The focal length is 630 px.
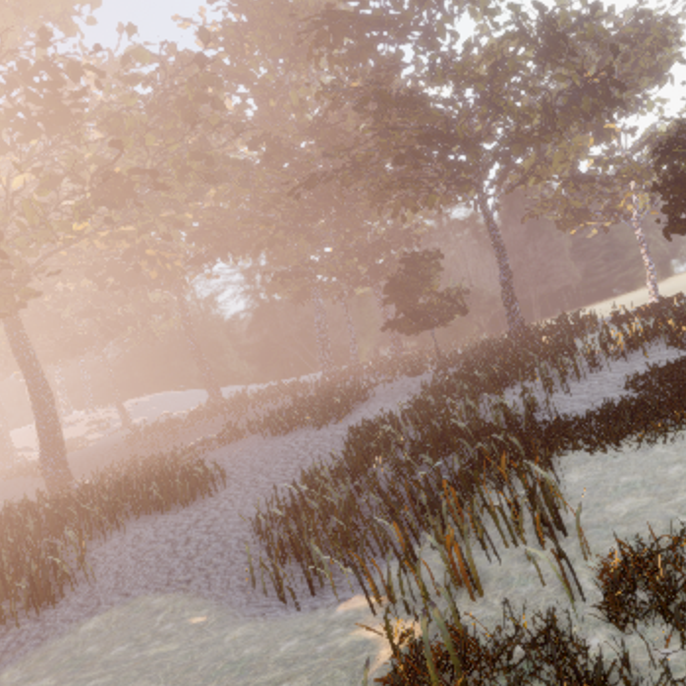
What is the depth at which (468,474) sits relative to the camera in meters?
15.2

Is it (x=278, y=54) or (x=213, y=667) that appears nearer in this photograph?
(x=213, y=667)

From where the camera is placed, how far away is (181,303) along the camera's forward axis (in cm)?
6139

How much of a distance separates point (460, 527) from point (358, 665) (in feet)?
12.0

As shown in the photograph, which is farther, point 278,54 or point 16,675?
point 278,54

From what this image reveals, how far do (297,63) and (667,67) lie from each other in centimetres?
2763

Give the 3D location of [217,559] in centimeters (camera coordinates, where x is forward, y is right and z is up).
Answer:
(1733, -318, -571)

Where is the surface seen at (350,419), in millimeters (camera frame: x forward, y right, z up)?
(31875, 602, -3830)

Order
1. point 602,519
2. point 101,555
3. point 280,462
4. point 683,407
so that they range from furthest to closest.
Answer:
point 280,462, point 101,555, point 683,407, point 602,519

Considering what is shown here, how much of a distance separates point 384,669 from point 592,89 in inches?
1219

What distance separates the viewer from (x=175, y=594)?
15.6 meters

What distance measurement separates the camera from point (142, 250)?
2002 inches

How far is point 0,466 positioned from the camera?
59.3 meters

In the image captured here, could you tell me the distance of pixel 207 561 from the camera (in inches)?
684

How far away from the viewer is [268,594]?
1397 cm

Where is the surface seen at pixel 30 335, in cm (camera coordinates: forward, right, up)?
(5683, -2561, 72)

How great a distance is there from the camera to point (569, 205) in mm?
43769

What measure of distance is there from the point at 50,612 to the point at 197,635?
5856mm

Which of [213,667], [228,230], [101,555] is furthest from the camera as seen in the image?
[228,230]

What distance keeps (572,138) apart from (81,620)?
36.4 m

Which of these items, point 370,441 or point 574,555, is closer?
point 574,555

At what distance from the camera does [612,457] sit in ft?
41.2

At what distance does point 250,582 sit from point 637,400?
1039cm
